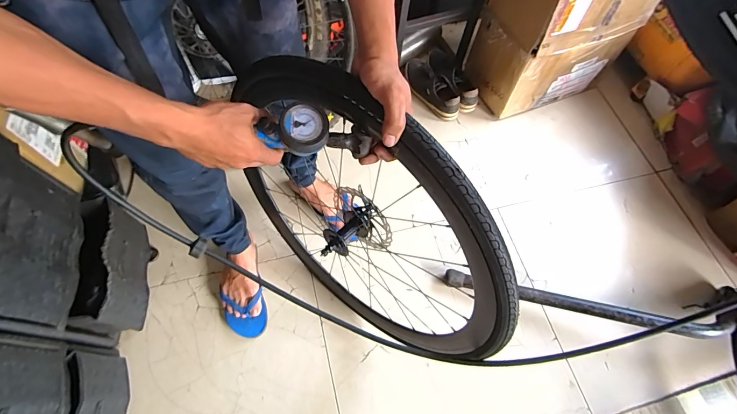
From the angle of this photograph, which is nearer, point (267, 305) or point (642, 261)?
point (267, 305)

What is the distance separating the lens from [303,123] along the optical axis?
46.1 cm

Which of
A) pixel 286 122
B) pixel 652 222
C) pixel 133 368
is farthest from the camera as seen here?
pixel 652 222

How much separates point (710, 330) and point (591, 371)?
0.28 metres

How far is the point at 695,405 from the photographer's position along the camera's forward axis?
894 mm

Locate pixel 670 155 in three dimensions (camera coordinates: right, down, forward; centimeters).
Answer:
(101.7, -17.3, 122.4)

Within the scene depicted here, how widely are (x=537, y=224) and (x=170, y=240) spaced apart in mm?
1103

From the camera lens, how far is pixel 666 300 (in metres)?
1.02

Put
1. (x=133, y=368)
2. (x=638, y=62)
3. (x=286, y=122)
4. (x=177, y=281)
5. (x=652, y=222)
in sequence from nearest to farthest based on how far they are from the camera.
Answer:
(x=286, y=122) < (x=133, y=368) < (x=177, y=281) < (x=652, y=222) < (x=638, y=62)

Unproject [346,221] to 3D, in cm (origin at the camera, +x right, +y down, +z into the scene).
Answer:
(-4.6, 2.9, 74.2)

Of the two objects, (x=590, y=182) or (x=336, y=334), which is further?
(x=590, y=182)

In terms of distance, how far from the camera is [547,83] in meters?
1.18

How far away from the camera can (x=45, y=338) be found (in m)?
0.69

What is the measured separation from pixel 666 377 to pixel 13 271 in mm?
1431

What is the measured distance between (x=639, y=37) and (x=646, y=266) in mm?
784

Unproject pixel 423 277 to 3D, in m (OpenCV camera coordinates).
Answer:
(0.151, 0.194, 1.004)

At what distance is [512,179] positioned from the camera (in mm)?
1189

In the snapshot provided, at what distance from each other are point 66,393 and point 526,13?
1.39 m

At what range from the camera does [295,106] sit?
46.2 centimetres

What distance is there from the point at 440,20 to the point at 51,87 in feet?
3.58

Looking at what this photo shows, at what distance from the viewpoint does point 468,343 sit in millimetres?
683

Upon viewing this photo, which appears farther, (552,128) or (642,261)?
(552,128)

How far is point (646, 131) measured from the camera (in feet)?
4.19
